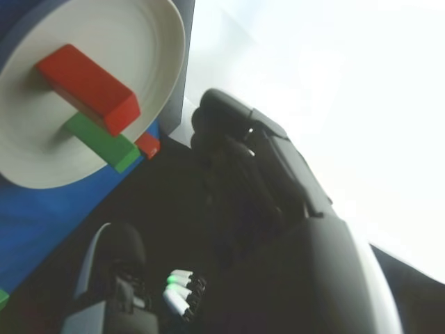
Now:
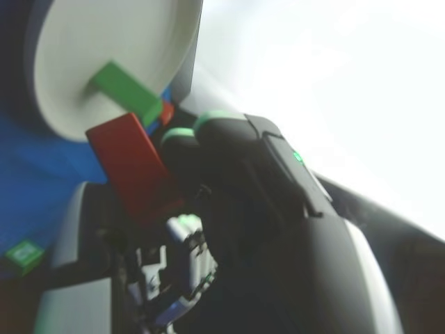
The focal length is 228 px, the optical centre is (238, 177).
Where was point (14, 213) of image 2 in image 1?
out of view
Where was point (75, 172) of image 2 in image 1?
[53, 211]
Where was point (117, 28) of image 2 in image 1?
hidden
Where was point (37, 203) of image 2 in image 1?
[8, 246]
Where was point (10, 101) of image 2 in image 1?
out of view
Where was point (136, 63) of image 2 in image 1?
hidden
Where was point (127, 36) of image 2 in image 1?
hidden
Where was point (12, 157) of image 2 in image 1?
out of view
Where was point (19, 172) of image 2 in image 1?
out of view
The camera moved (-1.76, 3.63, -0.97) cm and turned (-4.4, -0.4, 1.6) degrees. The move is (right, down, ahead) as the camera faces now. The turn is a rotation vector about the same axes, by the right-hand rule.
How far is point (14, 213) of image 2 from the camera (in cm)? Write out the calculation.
In image 1: out of view, so can't triangulate
Depth by eye: about 25.0 cm
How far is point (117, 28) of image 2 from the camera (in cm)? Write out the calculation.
In image 1: hidden, so can't triangulate
Depth by eye: about 21.0 cm
